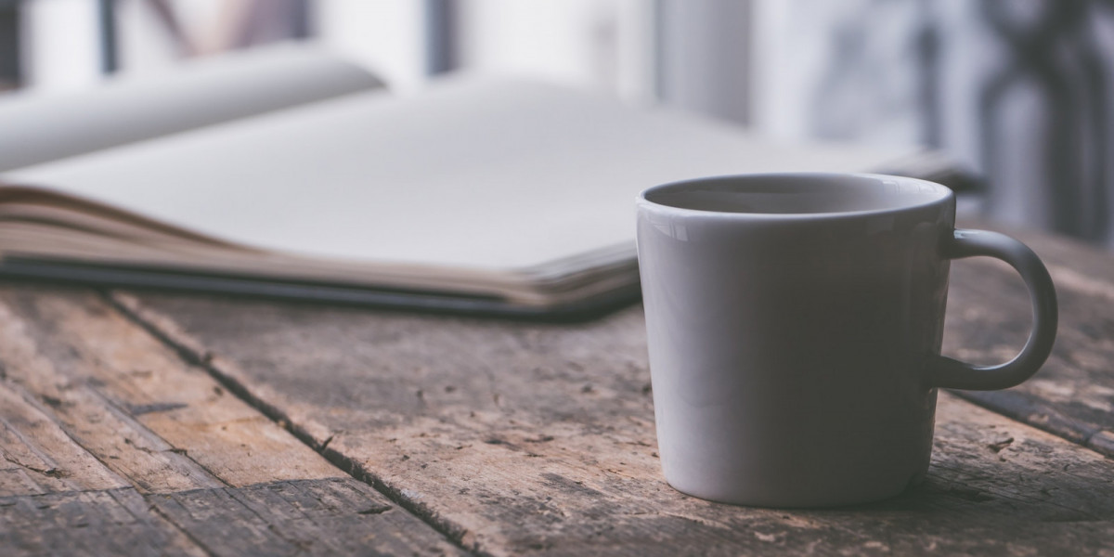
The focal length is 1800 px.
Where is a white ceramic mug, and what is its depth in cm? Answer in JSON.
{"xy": [808, 330], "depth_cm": 47.2}
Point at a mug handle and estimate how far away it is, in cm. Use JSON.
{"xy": [1040, 316], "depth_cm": 48.5}
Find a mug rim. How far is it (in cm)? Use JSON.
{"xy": [791, 216], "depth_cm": 46.5}
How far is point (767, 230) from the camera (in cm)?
46.5
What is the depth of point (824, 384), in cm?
47.7
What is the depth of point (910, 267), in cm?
47.8
